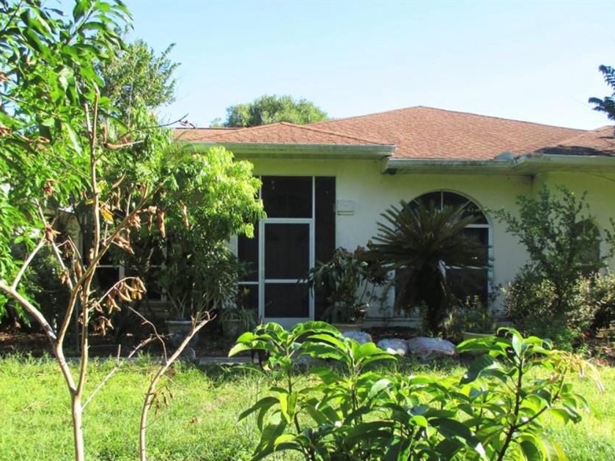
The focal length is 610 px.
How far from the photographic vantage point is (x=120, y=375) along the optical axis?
761 centimetres

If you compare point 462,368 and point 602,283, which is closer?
point 462,368

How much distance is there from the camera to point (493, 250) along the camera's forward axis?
41.2 feet

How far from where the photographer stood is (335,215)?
487 inches

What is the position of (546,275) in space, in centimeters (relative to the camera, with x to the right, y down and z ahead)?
(390, 74, 997)

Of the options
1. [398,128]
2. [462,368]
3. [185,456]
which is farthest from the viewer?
[398,128]

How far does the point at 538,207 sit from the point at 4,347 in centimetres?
917

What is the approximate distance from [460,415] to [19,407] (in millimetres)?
4333

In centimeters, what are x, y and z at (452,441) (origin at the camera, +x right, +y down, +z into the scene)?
(59, 86, 249)

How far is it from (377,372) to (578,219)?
10.5m

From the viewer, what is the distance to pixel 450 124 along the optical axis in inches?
618

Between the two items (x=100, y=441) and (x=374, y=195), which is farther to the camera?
(x=374, y=195)

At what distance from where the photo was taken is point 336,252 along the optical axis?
37.7 ft

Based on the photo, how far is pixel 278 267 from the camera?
40.6 ft

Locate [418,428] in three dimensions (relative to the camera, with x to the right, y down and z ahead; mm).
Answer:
(481, 854, 2629)

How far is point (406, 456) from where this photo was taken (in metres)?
2.53

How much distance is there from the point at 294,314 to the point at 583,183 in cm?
647

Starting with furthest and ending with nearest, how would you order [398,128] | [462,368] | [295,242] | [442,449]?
[398,128]
[295,242]
[462,368]
[442,449]

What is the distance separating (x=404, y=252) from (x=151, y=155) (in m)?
4.44

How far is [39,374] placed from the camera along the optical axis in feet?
25.5

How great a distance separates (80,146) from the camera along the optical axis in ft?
10.8

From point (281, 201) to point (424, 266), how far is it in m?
3.50
